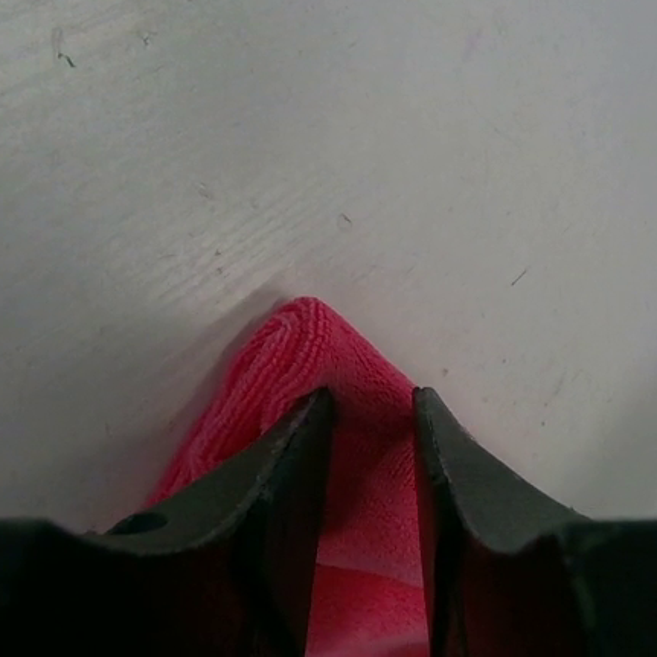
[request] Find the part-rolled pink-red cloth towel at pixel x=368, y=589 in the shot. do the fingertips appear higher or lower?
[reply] Higher.
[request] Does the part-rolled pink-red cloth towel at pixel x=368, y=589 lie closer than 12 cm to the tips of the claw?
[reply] Yes.
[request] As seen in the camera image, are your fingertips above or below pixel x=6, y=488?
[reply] Above.
